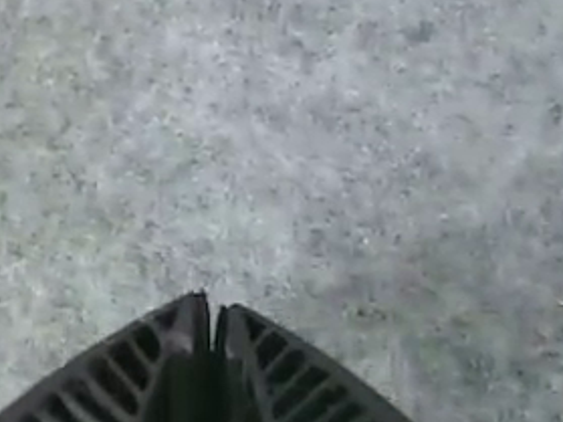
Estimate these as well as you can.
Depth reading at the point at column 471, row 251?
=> Approximately 16.3 cm.
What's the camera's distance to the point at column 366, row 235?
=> Approximately 16.6 cm.
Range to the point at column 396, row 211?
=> Approximately 16.7 cm.
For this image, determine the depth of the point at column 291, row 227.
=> Approximately 16.7 cm.
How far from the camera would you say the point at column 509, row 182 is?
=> Approximately 16.6 cm.
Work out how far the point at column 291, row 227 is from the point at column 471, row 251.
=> Approximately 3.3 cm.
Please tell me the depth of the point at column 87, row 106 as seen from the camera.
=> Approximately 17.7 cm.
